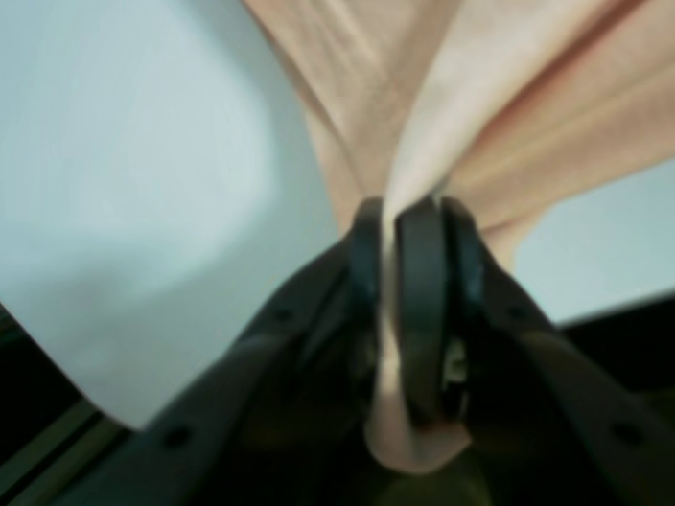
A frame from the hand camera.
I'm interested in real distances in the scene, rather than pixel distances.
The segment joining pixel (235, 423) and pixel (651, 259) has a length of 15.1 centimetres.
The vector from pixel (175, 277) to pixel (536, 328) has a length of 21.5 centimetres.
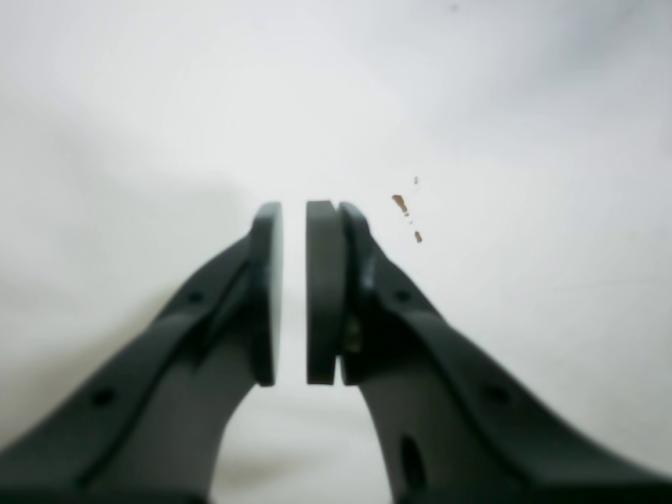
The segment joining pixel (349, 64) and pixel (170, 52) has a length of 9.1 centimetres.
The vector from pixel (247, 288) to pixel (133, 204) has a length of 17.1 centimetres.
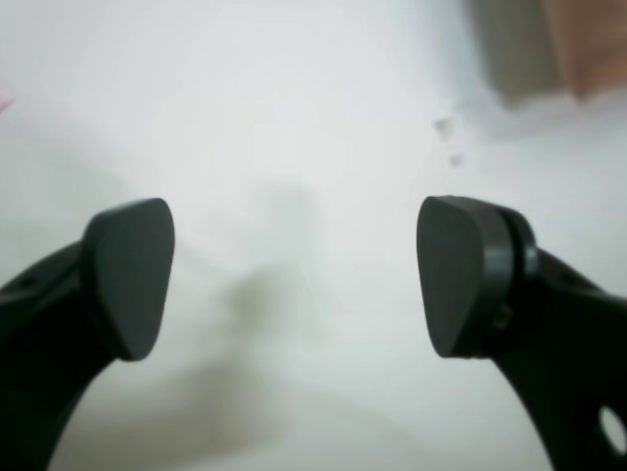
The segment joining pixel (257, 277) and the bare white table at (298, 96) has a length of 10.5 centimetres.
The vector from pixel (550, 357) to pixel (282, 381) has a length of 19.2 centimetres.
